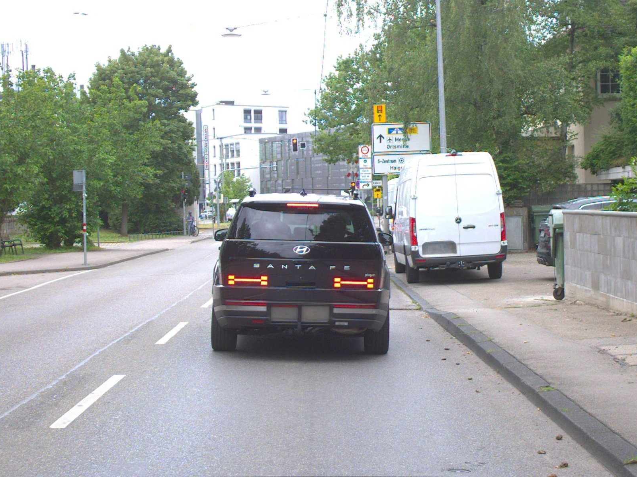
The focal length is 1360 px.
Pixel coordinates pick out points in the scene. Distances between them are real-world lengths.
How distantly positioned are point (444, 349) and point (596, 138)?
113 feet

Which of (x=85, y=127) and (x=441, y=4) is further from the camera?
(x=85, y=127)

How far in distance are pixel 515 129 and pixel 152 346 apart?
94.8ft

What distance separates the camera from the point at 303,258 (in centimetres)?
1323

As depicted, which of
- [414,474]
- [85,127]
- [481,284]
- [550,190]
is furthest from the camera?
[85,127]

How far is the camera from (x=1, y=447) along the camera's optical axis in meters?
8.64

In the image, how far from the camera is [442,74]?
143 feet

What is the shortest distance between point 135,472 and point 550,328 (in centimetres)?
879

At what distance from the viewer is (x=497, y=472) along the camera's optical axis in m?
8.22

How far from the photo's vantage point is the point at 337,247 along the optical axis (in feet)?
43.8

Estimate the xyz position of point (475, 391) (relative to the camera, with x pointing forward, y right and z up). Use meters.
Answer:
(11.83, 1.37, -1.32)

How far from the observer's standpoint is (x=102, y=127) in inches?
2193

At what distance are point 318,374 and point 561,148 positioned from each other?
4081cm

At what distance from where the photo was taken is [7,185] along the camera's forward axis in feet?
147

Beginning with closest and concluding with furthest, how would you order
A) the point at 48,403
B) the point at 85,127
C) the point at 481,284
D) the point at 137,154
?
1. the point at 48,403
2. the point at 481,284
3. the point at 85,127
4. the point at 137,154

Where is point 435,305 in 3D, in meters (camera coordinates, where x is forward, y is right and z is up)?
(22.25, 1.91, -1.09)

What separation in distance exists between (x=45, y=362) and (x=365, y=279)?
328 centimetres

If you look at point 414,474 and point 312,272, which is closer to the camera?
point 414,474

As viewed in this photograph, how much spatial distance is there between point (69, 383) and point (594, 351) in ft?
16.5

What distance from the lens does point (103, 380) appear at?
39.3 feet

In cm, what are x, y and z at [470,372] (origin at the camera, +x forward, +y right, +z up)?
(1318, 147, -129)

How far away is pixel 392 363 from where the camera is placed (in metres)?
14.0

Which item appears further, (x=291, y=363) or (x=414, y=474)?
(x=291, y=363)
